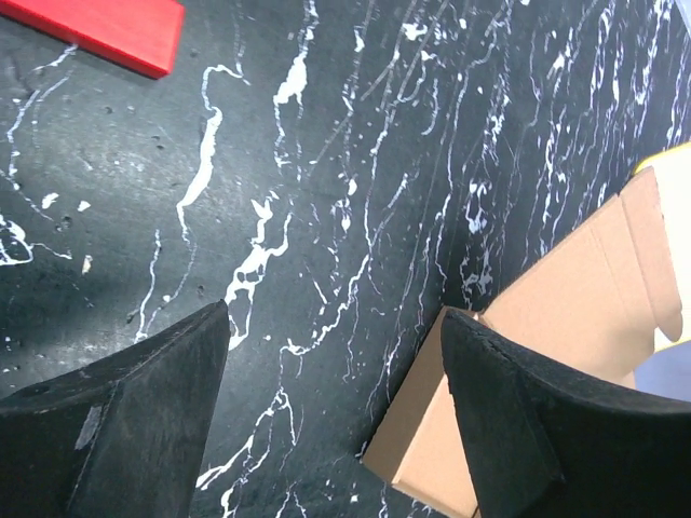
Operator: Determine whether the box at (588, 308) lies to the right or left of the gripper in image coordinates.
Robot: Right
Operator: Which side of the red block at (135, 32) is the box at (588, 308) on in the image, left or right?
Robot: Right
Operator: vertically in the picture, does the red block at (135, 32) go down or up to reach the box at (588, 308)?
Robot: Down
